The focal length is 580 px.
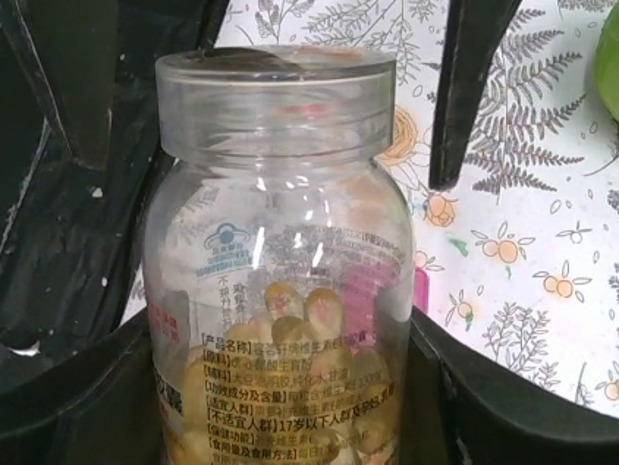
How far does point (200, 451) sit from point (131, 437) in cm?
1.2

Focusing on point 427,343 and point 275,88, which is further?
point 427,343

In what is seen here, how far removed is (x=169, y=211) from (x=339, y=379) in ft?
0.132

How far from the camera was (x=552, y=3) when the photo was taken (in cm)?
37.8

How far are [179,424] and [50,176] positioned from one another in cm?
26.4

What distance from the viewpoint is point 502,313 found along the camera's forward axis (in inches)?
12.46

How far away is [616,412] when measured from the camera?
0.305m

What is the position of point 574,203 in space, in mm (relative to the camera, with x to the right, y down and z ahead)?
(153, -17, 338)

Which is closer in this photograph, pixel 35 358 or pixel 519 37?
pixel 35 358

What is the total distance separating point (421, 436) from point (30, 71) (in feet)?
0.375

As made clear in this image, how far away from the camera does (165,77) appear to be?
9.0cm

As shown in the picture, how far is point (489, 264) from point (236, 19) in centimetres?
21.3

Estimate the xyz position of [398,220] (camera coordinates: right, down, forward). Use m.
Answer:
(0.016, -0.002, 0.102)

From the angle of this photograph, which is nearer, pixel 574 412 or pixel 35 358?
pixel 574 412

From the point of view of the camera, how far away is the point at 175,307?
98 mm

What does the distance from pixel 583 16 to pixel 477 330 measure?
221 mm

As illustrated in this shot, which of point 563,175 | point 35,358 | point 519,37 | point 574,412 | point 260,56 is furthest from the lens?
point 519,37

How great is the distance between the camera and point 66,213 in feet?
1.049

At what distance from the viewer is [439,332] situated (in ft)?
0.381

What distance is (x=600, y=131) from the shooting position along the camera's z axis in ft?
1.158

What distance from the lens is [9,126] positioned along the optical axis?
330 millimetres

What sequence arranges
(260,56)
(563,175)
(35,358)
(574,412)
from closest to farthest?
(574,412) → (260,56) → (35,358) → (563,175)

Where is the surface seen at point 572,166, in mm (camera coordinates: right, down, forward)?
(156, -39, 345)
